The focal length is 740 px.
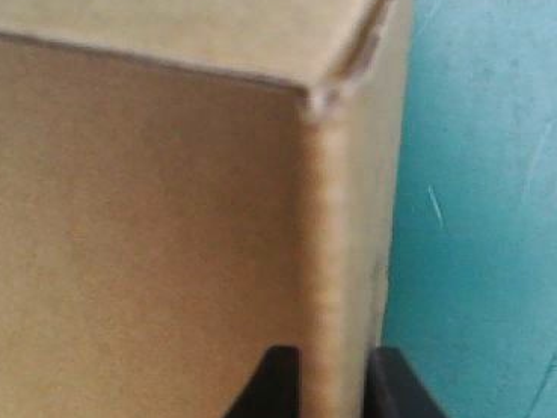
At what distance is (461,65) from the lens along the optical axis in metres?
0.191

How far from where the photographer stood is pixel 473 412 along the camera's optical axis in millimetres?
204

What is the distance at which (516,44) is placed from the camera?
18.7cm

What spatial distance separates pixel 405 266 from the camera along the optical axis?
201 millimetres

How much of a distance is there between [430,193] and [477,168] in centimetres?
1.4

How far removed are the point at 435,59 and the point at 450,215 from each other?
0.041 metres

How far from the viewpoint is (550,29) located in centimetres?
18.5

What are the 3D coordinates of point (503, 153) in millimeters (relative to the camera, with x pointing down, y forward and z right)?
(-15, 192, 59)

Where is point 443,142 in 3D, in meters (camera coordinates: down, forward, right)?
(-0.018, 0.194, 0.043)

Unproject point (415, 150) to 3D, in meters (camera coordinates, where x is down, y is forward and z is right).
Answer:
(-0.016, 0.196, 0.036)

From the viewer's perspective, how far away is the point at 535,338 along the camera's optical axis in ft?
0.648

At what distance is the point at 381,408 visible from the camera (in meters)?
0.098

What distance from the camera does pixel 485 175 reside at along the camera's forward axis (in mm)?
194

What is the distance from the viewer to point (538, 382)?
0.654 ft
